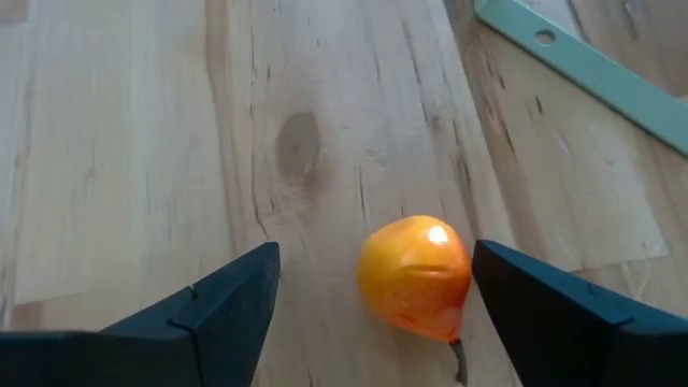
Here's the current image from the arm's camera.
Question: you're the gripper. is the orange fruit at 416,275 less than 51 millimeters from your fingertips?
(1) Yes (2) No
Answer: (1) Yes

